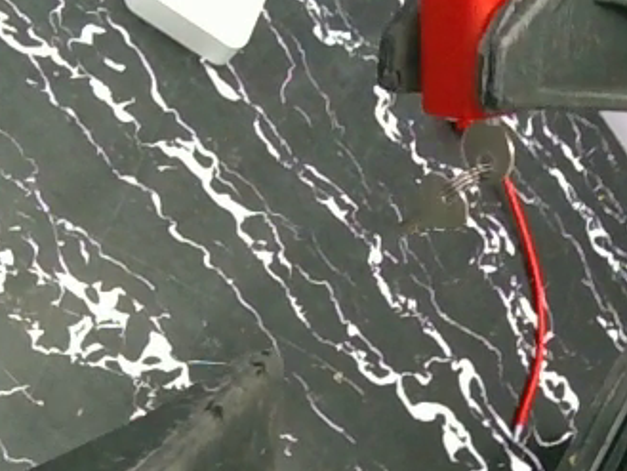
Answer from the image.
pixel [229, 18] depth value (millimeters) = 508
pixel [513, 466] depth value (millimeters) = 532
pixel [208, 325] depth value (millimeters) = 454
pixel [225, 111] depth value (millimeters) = 511
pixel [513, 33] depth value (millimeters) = 152
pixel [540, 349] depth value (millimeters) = 585
